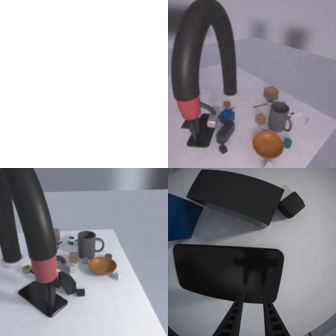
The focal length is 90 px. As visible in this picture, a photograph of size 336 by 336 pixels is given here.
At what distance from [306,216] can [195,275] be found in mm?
165

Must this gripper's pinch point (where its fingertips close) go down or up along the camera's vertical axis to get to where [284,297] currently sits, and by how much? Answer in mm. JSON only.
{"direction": "down", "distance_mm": 21}

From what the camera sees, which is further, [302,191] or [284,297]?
[284,297]

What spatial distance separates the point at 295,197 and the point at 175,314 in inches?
14.49

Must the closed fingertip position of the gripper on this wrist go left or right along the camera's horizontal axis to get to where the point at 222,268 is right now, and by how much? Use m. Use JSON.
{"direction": "left", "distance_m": 0.036}

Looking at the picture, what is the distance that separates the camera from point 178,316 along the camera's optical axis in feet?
0.498

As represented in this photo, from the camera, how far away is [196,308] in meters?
0.131

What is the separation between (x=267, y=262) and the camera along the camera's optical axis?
9.7cm

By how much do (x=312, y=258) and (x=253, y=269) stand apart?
8.0 centimetres

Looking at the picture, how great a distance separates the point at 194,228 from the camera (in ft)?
0.325

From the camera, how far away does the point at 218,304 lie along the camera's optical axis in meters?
0.124

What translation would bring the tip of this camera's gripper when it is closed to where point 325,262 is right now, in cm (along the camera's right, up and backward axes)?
(10.6, 3.0, -0.6)

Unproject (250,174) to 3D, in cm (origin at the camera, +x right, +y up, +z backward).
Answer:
(-0.2, 9.7, -8.5)

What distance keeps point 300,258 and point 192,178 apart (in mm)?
199

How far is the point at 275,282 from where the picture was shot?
10.1 centimetres

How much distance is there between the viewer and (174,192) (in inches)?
3.56

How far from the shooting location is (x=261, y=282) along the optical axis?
102mm

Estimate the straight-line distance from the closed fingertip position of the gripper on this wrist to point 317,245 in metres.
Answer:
0.101

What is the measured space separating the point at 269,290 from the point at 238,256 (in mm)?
57

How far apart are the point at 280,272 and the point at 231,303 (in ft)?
0.288

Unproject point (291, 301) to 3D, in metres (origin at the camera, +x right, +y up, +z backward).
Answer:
(0.061, -0.076, -0.116)

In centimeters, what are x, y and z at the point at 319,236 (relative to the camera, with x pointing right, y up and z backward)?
(9.0, 2.0, -9.6)

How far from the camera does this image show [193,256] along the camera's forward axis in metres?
0.101
